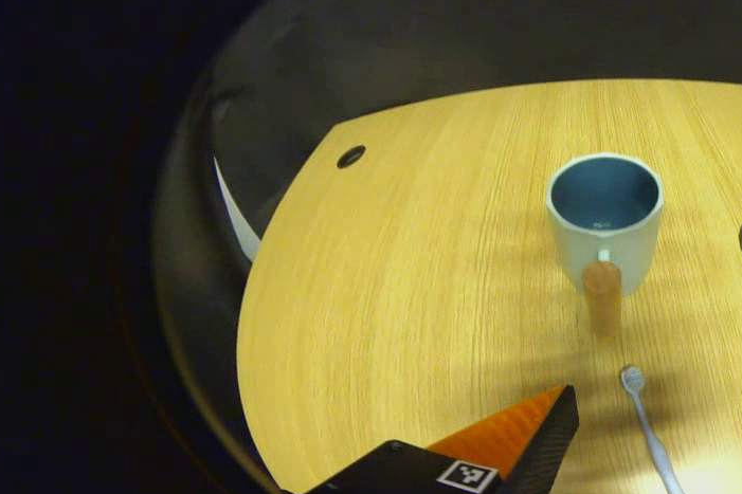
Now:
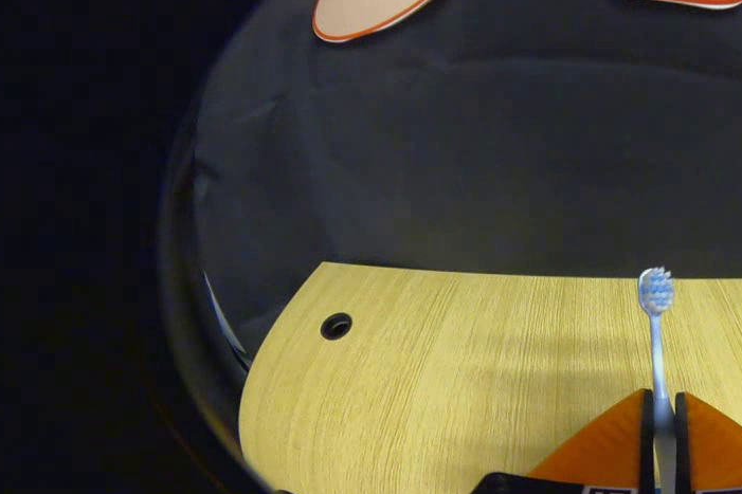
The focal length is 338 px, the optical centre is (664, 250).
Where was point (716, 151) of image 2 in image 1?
out of view
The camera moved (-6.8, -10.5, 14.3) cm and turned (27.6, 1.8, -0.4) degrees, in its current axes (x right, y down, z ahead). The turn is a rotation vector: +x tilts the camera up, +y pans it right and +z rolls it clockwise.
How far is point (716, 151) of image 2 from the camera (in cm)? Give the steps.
Match in image 1: out of view, so can't triangulate
Depth by eye ≈ 36.8 cm
